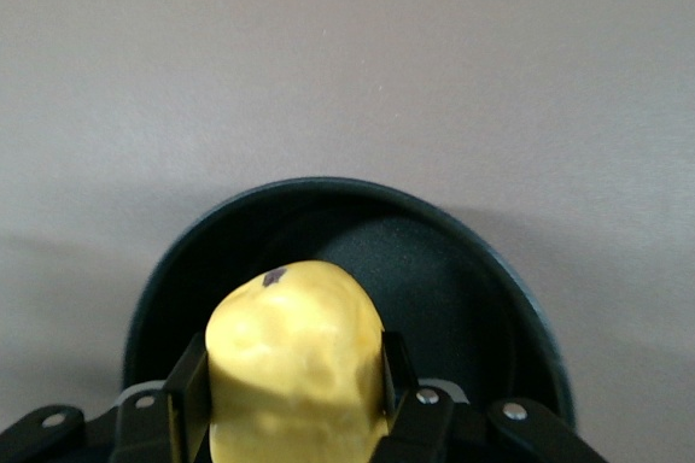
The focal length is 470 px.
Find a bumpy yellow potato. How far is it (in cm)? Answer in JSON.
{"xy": [293, 339], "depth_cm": 12.8}
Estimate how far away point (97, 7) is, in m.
0.311
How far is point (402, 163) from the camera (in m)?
0.249
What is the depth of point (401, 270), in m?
0.234
